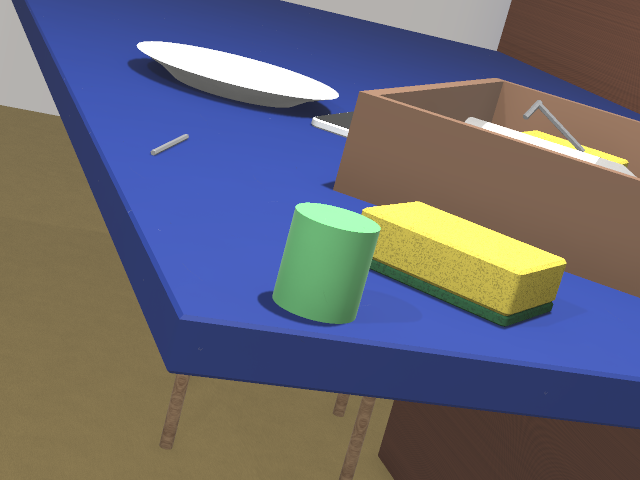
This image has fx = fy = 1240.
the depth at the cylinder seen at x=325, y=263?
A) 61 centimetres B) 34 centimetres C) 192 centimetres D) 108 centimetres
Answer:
A
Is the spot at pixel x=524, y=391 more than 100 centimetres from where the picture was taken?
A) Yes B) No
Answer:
B
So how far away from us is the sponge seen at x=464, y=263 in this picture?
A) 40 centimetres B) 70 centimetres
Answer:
B
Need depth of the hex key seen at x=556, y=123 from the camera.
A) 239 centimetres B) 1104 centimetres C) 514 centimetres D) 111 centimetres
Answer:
D
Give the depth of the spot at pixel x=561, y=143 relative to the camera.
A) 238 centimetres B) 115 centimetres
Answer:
B
